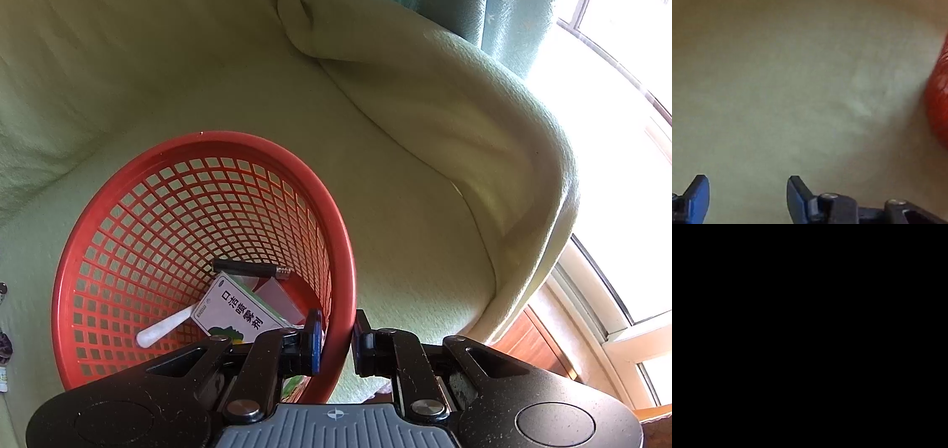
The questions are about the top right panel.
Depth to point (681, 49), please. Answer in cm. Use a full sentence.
The estimated depth of point (681, 49) from the camera is 38.1 centimetres.

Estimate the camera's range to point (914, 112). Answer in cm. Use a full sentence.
Seen from the camera, point (914, 112) lies at a depth of 35.1 centimetres.

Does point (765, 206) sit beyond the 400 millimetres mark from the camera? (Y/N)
N.

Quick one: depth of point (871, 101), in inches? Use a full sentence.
From where the picture was taken, point (871, 101) is about 13.9 inches away.

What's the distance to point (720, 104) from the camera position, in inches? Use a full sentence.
Relative to the camera, point (720, 104) sits at a depth of 13.8 inches.

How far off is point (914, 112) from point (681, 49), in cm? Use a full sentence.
The actual distance between point (681, 49) and point (914, 112) is close to 30.6 centimetres.

